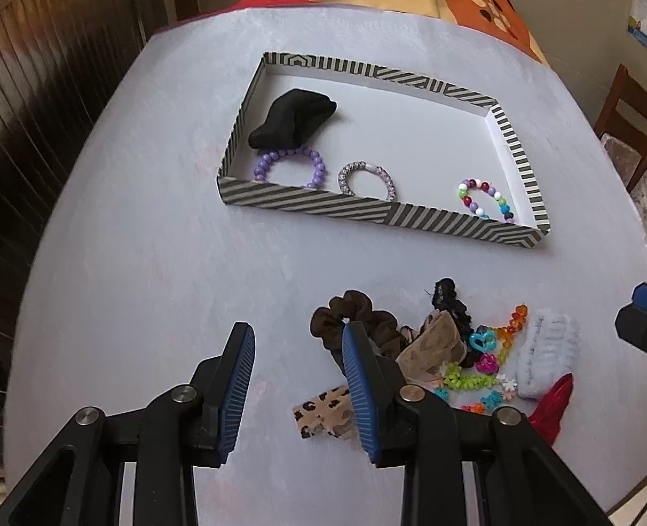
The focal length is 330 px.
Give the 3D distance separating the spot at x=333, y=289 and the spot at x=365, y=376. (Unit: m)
About 0.171 m.
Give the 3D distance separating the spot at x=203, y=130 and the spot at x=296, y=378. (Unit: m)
About 0.268 m.
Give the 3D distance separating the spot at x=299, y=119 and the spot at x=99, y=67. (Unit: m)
About 0.414 m.
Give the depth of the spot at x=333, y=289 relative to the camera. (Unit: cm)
About 25.9 cm.
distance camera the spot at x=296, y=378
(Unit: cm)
About 22.4 cm.
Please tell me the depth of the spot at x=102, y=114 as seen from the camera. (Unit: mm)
About 311 mm.
